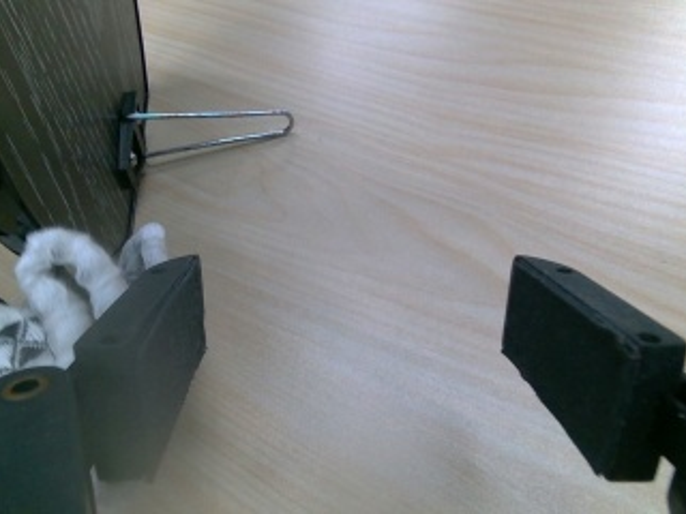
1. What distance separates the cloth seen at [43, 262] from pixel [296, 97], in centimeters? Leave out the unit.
16.6
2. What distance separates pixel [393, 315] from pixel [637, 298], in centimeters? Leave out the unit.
8.2
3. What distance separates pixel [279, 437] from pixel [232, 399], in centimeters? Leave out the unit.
2.0
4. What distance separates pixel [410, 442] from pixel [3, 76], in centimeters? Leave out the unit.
14.2
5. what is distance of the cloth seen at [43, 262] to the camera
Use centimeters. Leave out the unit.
9.1
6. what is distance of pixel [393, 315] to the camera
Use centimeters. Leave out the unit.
16.4
